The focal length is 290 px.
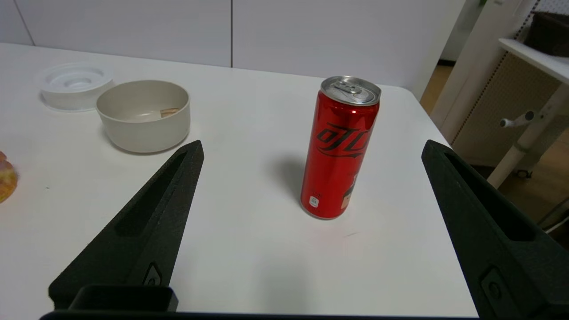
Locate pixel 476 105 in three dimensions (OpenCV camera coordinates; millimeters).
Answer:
(882, -271, 1334)

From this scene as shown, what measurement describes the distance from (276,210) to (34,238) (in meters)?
0.230

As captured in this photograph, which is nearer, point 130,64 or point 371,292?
point 371,292

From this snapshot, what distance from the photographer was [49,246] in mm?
260

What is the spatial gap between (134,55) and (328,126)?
541 millimetres

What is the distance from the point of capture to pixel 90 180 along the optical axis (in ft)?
1.077

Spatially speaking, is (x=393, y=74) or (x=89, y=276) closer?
(x=89, y=276)

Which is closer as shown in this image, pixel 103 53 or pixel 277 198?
pixel 277 198

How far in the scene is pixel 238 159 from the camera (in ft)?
1.279

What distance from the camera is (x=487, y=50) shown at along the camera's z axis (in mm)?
1259

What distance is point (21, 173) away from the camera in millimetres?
323

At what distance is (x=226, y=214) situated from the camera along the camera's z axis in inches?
12.41

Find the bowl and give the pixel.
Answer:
(134, 128)

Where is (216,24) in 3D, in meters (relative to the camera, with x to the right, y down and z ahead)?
(-0.139, -0.274, 0.568)

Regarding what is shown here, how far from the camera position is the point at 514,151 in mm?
1125

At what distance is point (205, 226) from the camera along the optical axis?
30.0cm

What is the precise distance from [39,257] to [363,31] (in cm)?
60.7

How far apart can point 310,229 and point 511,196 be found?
174.7 cm
